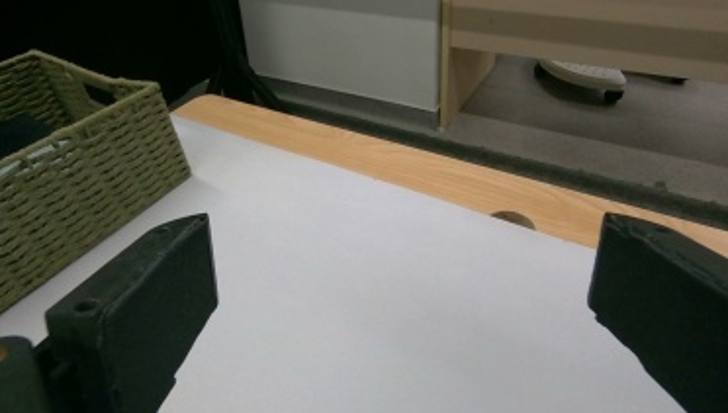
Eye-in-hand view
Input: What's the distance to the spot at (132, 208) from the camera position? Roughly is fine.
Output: approximately 18 inches
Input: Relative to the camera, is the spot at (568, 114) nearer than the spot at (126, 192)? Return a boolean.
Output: false
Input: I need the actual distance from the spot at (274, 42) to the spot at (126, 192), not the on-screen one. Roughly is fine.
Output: approximately 59 inches
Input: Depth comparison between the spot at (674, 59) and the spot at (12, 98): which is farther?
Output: the spot at (674, 59)
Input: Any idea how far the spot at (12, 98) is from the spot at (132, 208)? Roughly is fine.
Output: approximately 10 inches
